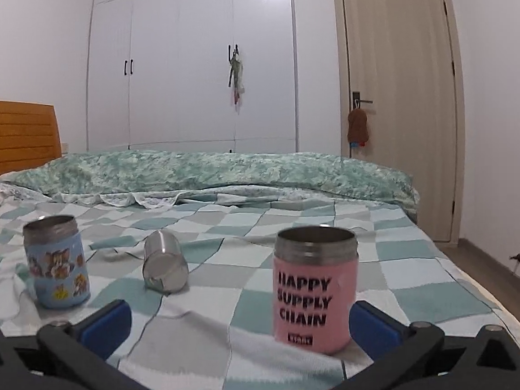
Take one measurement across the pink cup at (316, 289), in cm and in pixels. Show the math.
Physical size ≈ 7.8 cm
Edge pixels: (273, 286), (356, 292)
Size in pixels = √((356 − 273)² + (292 − 286)²) = 83 px
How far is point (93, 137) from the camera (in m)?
2.589
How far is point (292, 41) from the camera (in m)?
2.114
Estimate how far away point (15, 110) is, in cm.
171.5
